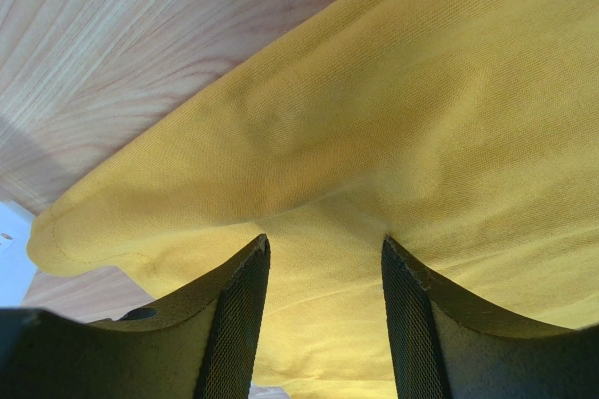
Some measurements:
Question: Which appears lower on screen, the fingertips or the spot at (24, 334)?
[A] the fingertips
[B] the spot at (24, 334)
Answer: B

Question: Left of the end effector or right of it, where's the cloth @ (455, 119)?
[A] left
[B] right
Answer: B

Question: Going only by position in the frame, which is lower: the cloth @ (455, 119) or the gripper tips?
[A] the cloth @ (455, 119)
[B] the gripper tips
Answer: B

